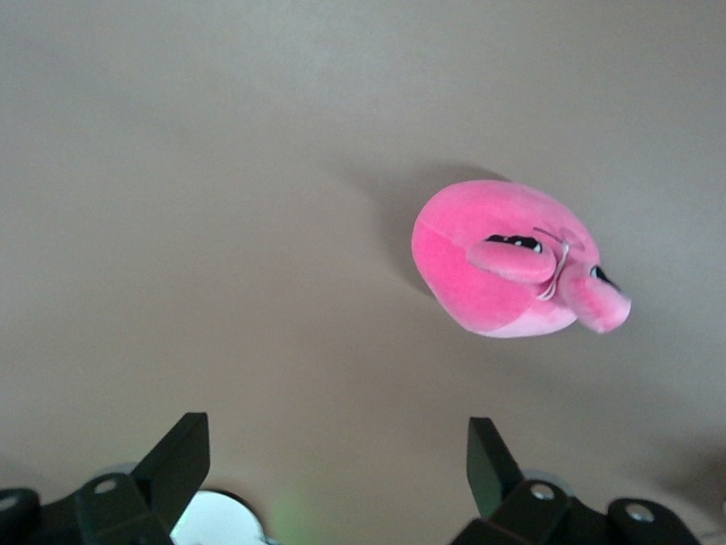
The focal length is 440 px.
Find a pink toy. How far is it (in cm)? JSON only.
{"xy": [507, 260], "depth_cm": 30.9}
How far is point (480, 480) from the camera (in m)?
0.133
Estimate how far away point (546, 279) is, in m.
0.313
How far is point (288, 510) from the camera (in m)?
0.637
